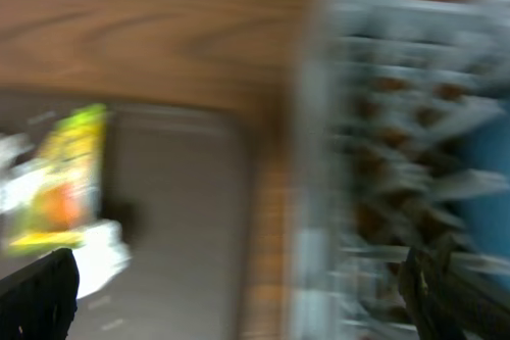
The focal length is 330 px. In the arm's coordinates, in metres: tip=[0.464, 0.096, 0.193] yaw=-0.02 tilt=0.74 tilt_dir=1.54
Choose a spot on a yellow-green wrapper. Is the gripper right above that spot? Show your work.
Yellow-green wrapper: at (58, 181)
Going straight down, the gripper lands at: (231, 266)
Offset right in the picture ~ -0.143 m
Offset up in the picture ~ 0.065 m
Picture right, in the arm's axes = (cos(yaw), sin(yaw)) = (cos(-0.02), sin(-0.02)) = (1.000, -0.020)
Picture up, in the arm's axes = (-sin(yaw), cos(yaw)) = (0.020, 1.000)
Move = offset right * picture right + offset up * picture up = -0.143 * (1.000, -0.020) + 0.065 * (0.020, 1.000) = (-0.142, 0.068) m
New position = tip + move = (0.464, 0.096) + (-0.142, 0.068) = (0.322, 0.164) m
Length of the move = sqrt((-0.142)**2 + 0.068**2) = 0.157 m
Lined up (within 0.02 m)? 0.157 >= 0.02, so no
